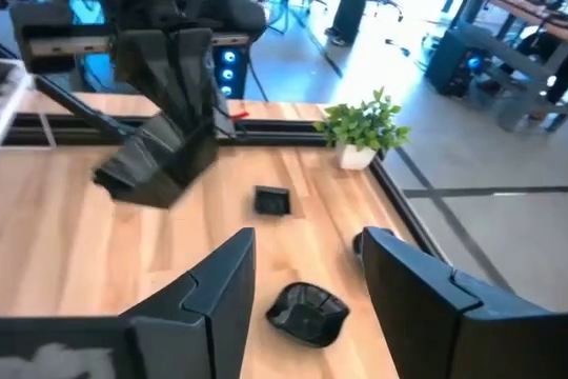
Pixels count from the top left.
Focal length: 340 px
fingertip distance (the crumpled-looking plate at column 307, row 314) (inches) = 14.4
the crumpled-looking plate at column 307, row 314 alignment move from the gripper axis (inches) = right: 0.7 and down: 10.0
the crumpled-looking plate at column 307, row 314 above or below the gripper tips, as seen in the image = below
